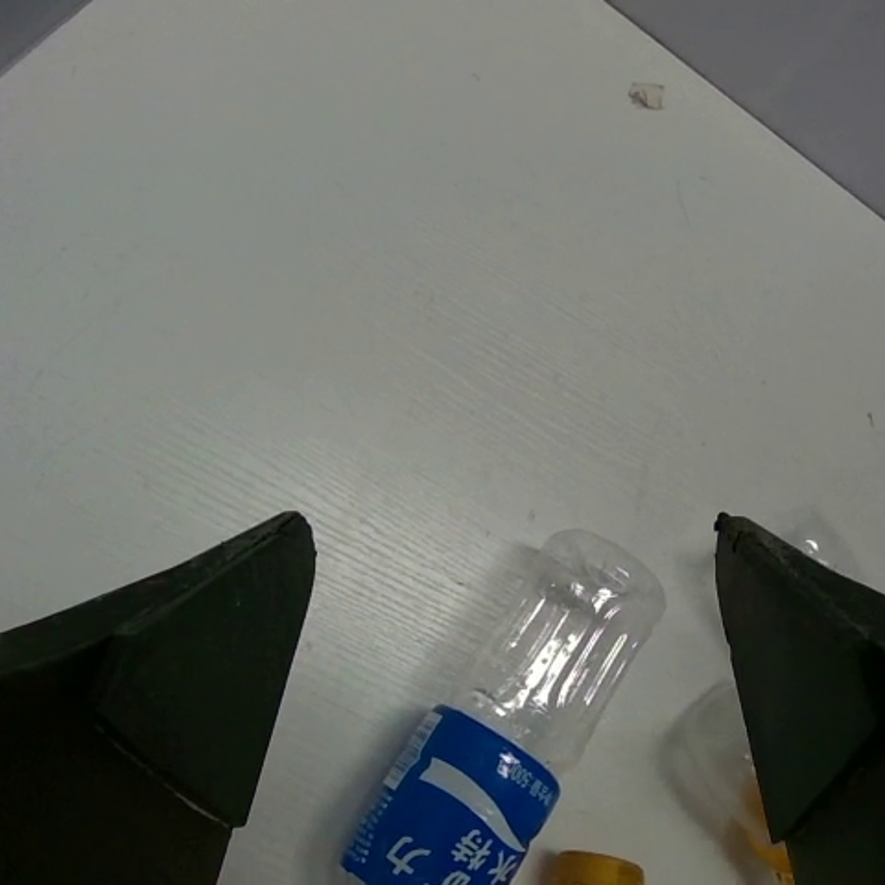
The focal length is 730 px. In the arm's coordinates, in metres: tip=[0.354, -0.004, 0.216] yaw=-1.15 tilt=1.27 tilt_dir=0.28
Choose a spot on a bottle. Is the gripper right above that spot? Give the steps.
Bottle: pixel (467, 797)
Going straight down, the gripper lands at: (340, 628)
Gap right in the image: about 0.042 m
Gap up in the image: about -0.065 m
Image right, in the arm's axes = (cos(yaw), sin(yaw)) = (cos(-1.15), sin(-1.15)) = (0.408, -0.913)
Image up, in the arm's axes = (-sin(yaw), cos(yaw)) = (0.913, 0.408)
Move = gap right * image right + gap up * image up = 0.042 * (0.408, -0.913) + (-0.065) * (0.913, 0.408) = (-0.042, -0.065) m
New position = tip + move = (0.354, -0.004) + (-0.042, -0.065) = (0.312, -0.069) m
Length of the move = sqrt((-0.042)^2 + (-0.065)^2) = 0.077 m
Lined up (within 0.02 m)? 0.077 >= 0.02, so no
